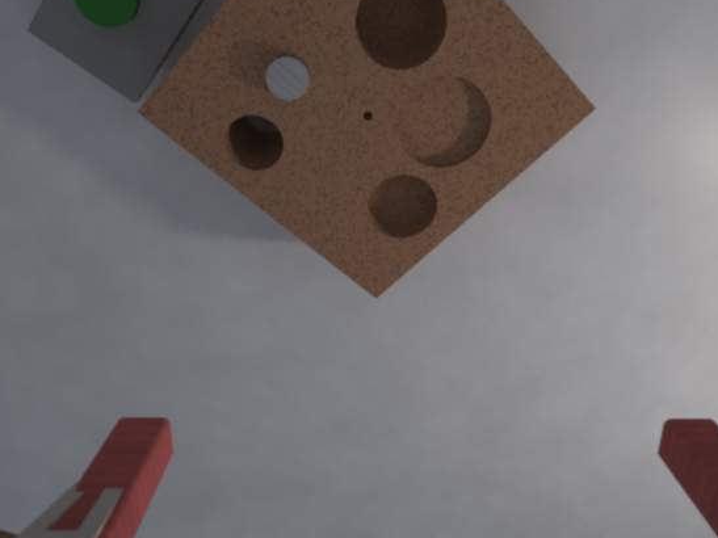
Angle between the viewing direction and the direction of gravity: 32°
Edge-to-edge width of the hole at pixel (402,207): 0.04m
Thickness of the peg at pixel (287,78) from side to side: 0.02m
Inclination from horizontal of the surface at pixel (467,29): 0°
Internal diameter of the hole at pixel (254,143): 0.03m
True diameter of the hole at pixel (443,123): 0.05m
